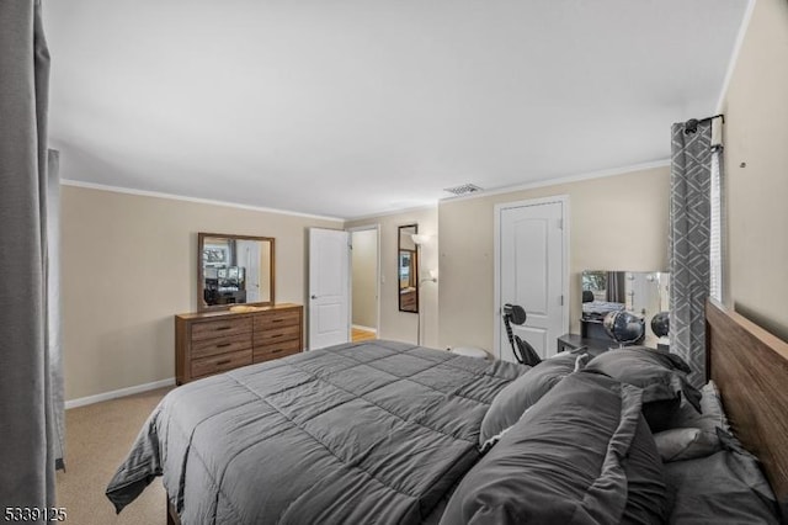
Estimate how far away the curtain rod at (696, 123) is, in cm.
179.9
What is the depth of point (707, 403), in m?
1.189
